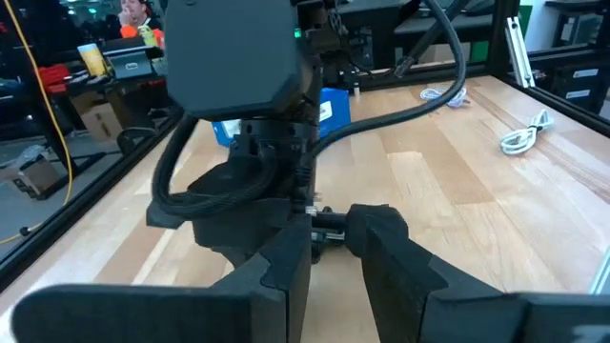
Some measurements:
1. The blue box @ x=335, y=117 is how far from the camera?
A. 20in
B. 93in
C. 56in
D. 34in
A
